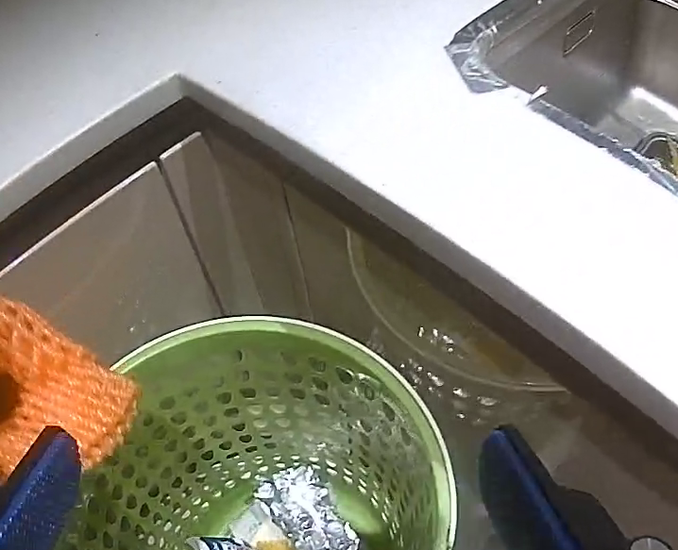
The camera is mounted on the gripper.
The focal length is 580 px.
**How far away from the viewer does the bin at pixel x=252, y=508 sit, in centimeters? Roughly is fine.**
56

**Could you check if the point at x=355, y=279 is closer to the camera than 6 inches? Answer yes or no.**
No.

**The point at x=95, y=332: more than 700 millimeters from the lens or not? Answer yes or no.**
No.

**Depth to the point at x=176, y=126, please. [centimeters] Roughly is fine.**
36

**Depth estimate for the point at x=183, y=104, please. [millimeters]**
346

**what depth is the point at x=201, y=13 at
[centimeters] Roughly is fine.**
37

